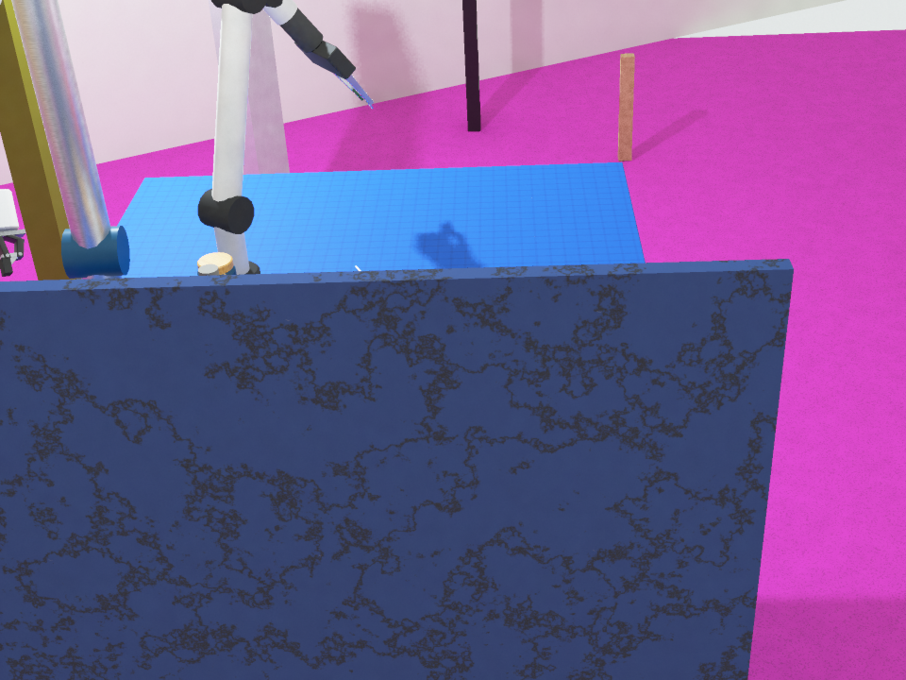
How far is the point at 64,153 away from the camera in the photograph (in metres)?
1.859

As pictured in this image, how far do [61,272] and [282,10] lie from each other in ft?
3.779

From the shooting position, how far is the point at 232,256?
6.857 ft

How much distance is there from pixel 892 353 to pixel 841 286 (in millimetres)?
406

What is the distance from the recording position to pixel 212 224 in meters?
2.061

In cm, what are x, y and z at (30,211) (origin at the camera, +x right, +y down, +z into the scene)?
(-100.2, -30.6, 290.4)

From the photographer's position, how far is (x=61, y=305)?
1123 mm

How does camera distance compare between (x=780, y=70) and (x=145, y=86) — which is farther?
(x=780, y=70)

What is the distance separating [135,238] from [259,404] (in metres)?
1.259

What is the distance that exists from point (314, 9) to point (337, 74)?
123.43 inches

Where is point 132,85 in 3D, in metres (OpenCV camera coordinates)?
(-1.303, -1.034, 4.978)

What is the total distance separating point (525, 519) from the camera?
4.077ft

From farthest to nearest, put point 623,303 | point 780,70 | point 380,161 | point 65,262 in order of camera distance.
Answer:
point 780,70, point 380,161, point 65,262, point 623,303

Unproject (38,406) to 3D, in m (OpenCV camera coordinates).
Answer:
(-0.401, 0.064, 1.184)

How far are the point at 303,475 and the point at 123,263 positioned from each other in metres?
0.898

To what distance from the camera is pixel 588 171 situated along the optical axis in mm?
2501

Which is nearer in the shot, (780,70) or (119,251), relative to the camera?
(119,251)

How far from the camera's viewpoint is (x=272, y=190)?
8.185 ft

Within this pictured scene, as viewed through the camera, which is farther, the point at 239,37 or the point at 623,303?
the point at 239,37

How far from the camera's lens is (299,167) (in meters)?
4.931

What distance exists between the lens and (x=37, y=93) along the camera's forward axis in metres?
1.815

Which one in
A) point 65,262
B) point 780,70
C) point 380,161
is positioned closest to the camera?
point 65,262

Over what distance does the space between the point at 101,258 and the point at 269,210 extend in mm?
515
